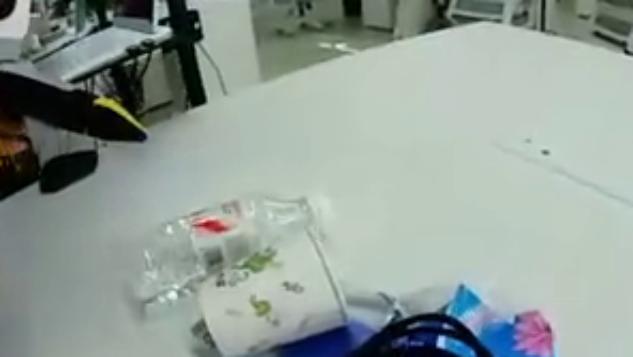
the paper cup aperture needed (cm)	5.5
